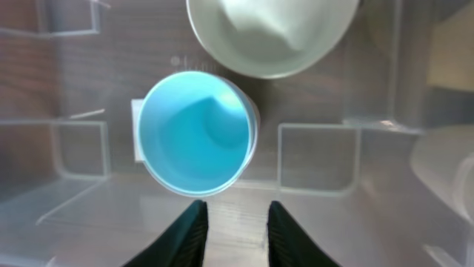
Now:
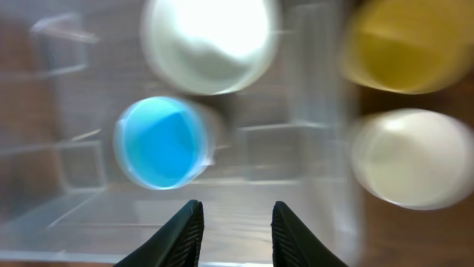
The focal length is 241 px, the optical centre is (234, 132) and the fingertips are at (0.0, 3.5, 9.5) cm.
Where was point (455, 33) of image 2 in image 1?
out of view
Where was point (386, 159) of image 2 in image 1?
out of view
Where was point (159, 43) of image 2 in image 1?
[197, 7]
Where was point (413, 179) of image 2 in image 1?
out of view
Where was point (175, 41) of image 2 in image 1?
[219, 7]
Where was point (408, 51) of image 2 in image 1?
out of view
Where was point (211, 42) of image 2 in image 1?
[261, 15]
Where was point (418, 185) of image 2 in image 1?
out of view
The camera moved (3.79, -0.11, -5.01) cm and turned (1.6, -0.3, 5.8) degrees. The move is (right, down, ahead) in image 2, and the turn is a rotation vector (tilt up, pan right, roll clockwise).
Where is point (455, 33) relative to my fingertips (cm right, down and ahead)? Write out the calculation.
In image 1: out of view, so can't triangulate
Depth by eye ≈ 17.2 cm
Right of the camera = (x − centre x) × depth / focal length = (455 − 234) × 17.2 / 241 = 15.8 cm
Down from the camera = (y − centre y) × depth / focal length = (33 − 132) × 17.2 / 241 = -7.1 cm
From the fingertips = (right, down, depth) − fingertips = (15.8, -7.1, 17.2) − (0.0, 3.5, 9.5) = (15.8, -10.6, 7.7) cm
Between the fingers? no
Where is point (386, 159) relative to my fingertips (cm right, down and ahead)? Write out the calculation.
In image 1: out of view, so can't triangulate
Depth by eye ≈ 20.3 cm
Right of the camera = (x − centre x) × depth / focal length = (386 − 234) × 20.3 / 241 = 12.8 cm
Down from the camera = (y − centre y) × depth / focal length = (159 − 132) × 20.3 / 241 = 2.3 cm
From the fingertips = (right, down, depth) − fingertips = (12.8, 2.3, 20.3) − (0.0, 3.5, 9.5) = (12.8, -1.2, 10.8) cm
Between the fingers? no
